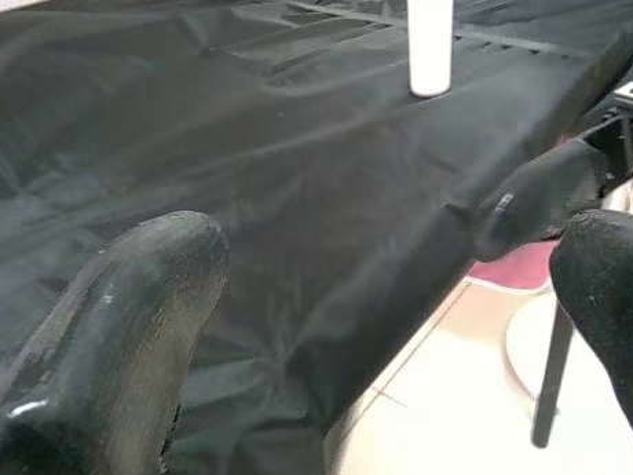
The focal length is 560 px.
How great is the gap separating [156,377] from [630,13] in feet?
1.84

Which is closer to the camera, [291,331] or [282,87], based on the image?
[291,331]

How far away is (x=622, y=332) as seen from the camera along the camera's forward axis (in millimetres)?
81

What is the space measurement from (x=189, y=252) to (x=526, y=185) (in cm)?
14.2

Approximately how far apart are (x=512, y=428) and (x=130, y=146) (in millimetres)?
801

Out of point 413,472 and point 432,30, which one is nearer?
point 432,30

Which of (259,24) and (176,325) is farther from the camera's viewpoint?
(259,24)

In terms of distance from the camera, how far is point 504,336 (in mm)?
1059

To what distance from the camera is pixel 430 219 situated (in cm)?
27.0

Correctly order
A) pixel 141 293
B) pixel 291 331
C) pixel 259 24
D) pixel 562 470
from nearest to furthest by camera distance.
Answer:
pixel 141 293, pixel 291 331, pixel 259 24, pixel 562 470

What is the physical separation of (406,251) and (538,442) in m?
0.74

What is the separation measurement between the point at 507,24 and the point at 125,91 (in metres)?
0.32

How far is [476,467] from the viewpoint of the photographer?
85.7cm

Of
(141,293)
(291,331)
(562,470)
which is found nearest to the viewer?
(141,293)

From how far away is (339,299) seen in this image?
0.734ft

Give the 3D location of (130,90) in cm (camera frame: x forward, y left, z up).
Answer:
(38.6, 12.8, 10.2)

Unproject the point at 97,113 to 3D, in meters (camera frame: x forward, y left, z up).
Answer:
(0.357, 0.139, 0.079)

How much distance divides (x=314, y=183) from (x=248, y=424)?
142mm

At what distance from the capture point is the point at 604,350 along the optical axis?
8.6 centimetres

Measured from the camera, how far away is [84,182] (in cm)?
29.4

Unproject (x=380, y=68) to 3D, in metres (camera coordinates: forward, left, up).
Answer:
(0.413, -0.048, 0.128)

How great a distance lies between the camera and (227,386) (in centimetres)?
18.3

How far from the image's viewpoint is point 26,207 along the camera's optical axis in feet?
0.91
